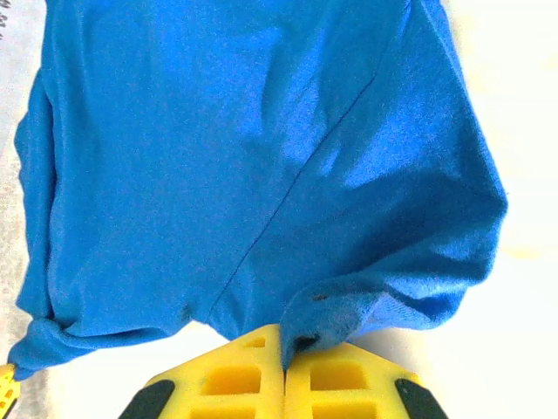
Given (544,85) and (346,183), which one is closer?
(544,85)

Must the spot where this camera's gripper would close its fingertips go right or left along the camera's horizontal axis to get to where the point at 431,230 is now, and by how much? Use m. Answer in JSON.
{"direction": "right", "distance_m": 0.057}

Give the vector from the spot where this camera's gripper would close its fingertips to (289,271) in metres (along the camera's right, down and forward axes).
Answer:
(0.004, -0.006, 0.079)

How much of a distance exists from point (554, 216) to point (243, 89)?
0.16 m

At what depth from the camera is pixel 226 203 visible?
206 millimetres

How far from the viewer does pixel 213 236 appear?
0.695 feet

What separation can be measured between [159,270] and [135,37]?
191 mm

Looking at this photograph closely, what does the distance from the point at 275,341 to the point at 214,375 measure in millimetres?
17

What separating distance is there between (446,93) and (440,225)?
0.163 ft

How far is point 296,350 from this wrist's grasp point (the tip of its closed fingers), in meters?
0.02

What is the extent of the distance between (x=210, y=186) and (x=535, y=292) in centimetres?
17.0

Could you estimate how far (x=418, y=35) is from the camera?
13.3 centimetres

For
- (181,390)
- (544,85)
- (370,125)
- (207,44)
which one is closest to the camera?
(181,390)

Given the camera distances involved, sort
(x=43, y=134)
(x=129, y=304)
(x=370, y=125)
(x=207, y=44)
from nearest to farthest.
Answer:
(x=370, y=125) → (x=207, y=44) → (x=129, y=304) → (x=43, y=134)

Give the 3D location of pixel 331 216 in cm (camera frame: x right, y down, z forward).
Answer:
(2.4, 0.1, 15.9)

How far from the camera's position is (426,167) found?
0.13 meters

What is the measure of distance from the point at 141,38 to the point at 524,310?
30.3 cm

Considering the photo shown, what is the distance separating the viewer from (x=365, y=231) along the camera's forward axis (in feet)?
0.48

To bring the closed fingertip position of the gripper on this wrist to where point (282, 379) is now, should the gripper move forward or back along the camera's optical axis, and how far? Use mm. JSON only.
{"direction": "back", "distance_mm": 26}

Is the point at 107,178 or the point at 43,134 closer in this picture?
the point at 107,178

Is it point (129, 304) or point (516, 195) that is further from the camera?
point (129, 304)

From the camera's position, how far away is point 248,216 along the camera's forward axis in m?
0.19

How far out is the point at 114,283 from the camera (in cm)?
28.1

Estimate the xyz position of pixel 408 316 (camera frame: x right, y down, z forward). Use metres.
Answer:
(0.046, 0.037, 0.121)

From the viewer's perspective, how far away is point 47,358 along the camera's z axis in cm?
38.2

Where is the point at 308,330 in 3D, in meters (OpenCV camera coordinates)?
(0.007, 0.029, 0.084)

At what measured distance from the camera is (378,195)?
5.72 inches
